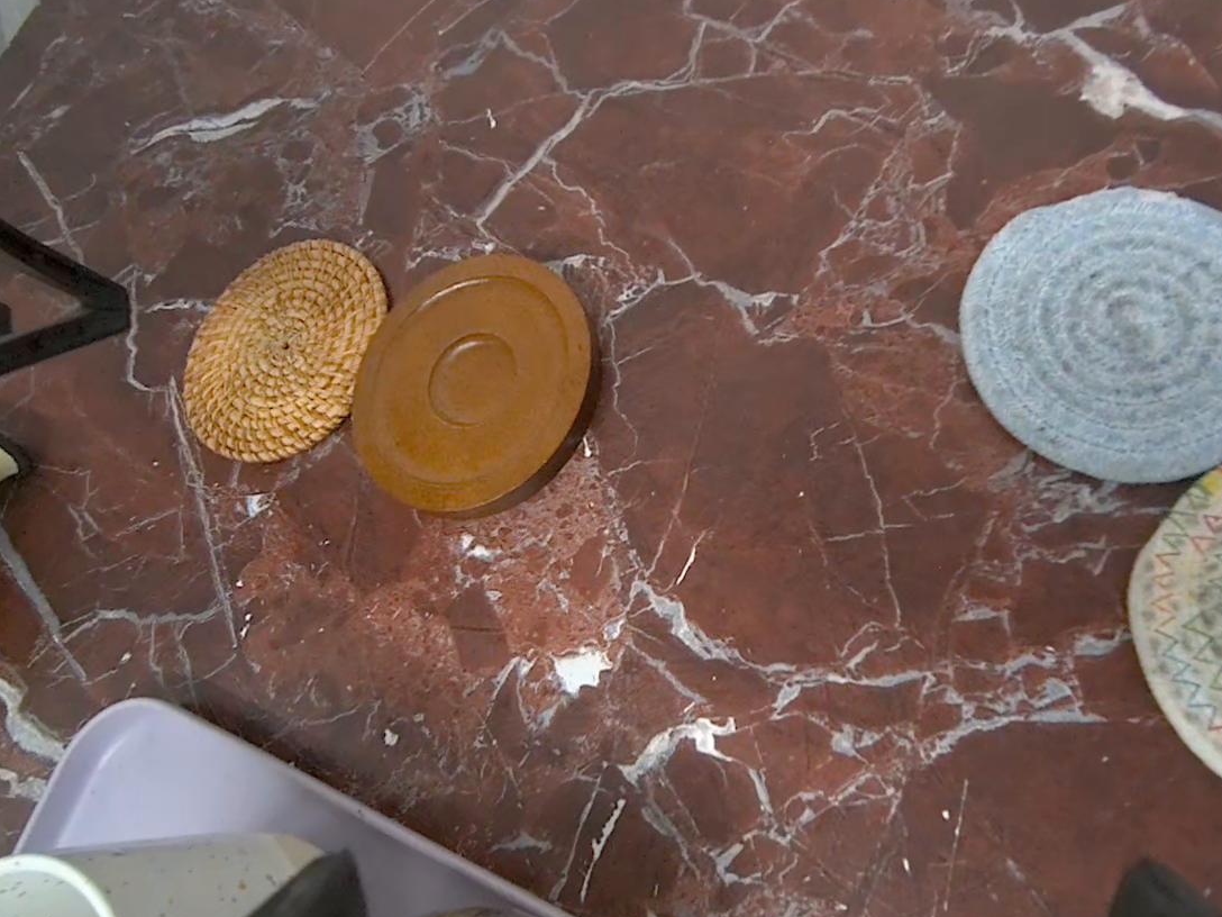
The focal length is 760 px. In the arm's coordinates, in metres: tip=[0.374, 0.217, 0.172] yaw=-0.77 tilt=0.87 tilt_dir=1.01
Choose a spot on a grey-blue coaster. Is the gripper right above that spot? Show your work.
Grey-blue coaster: pixel (1131, 306)
Going straight down, the gripper lands at: (845, 825)
Gap right in the image ≈ 0.112 m
Gap up in the image ≈ 0.156 m
Image right, in the arm's axes = (cos(yaw), sin(yaw)) = (cos(-0.77), sin(-0.77)) = (0.718, -0.696)
Image up, in the arm's axes = (-sin(yaw), cos(yaw)) = (0.696, 0.718)
Move = gap right × image right + gap up × image up = 0.112 × (0.718, -0.696) + 0.156 × (0.696, 0.718) = (0.189, 0.034) m
Target = tip + move = (0.374, 0.217) + (0.189, 0.034) = (0.563, 0.251) m
Length of the move = √(0.189² + 0.034²) = 0.192 m
Lined up (within 0.02 m)? 0.192 ≥ 0.02, so no
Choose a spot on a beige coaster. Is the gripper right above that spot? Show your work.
Beige coaster: pixel (285, 334)
Going straight down, the gripper lands at: (845, 825)
Gap right in the image ≈ -0.246 m
Gap up in the image ≈ 0.198 m
Image right, in the arm's axes = (cos(yaw), sin(yaw)) = (cos(-0.77), sin(-0.77)) = (0.718, -0.696)
Image up, in the arm's axes = (-sin(yaw), cos(yaw)) = (0.696, 0.718)
Move = gap right × image right + gap up × image up = -0.246 × (0.718, -0.696) + 0.198 × (0.696, 0.718) = (-0.039, 0.313) m
Target = tip + move = (0.374, 0.217) + (-0.039, 0.313) = (0.335, 0.530) m
Length of the move = √((-0.039)² + 0.313²) = 0.315 m
Lined up (within 0.02 m)? 0.315 ≥ 0.02, so no
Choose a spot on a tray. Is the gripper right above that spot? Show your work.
Tray: pixel (151, 774)
Going straight down, the gripper lands at: (845, 825)
Gap right in the image ≈ -0.271 m
Gap up in the image ≈ 0.018 m
Image right, in the arm's axes = (cos(yaw), sin(yaw)) = (cos(-0.77), sin(-0.77)) = (0.718, -0.696)
Image up, in the arm's axes = (-sin(yaw), cos(yaw)) = (0.696, 0.718)
Move = gap right × image right + gap up × image up = -0.271 × (0.718, -0.696) + 0.018 × (0.696, 0.718) = (-0.182, 0.202) m
Target = tip + move = (0.374, 0.217) + (-0.182, 0.202) = (0.192, 0.419) m
Length of the move = √((-0.182)² + 0.202²) = 0.272 m
Lined up (within 0.02 m)? 0.272 ≥ 0.02, so no
